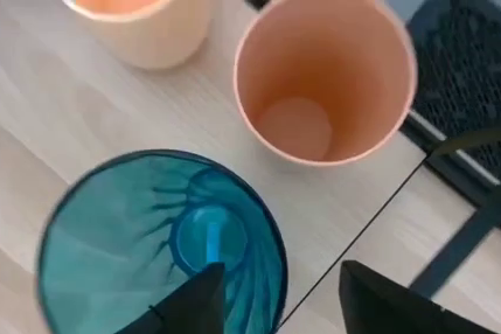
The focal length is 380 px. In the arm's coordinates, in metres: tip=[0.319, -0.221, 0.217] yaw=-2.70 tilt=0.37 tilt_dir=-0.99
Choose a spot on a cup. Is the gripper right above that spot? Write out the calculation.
Cup: at (331, 126)
Where the gripper would land: (271, 234)
Error right in the picture ~ 0.042 m
Error up in the picture ~ 0.083 m
Picture right, in the arm's axes = (cos(yaw), sin(yaw)) = (cos(-2.70), sin(-2.70)) = (-0.904, -0.427)
Picture up, in the arm's axes = (-sin(yaw), cos(yaw)) = (0.427, -0.904)
Move = error right * picture right + error up * picture up = 0.042 * (-0.904, -0.427) + 0.083 * (0.427, -0.904) = (-0.003, -0.093) m
Goal = tip + move = (0.319, -0.221) + (-0.003, -0.093) = (0.316, -0.314) m
Distance to move = sqrt((-0.003)**2 + (-0.093)**2) = 0.093 m
Lined up (within 0.02 m)? 0.093 >= 0.02, so no
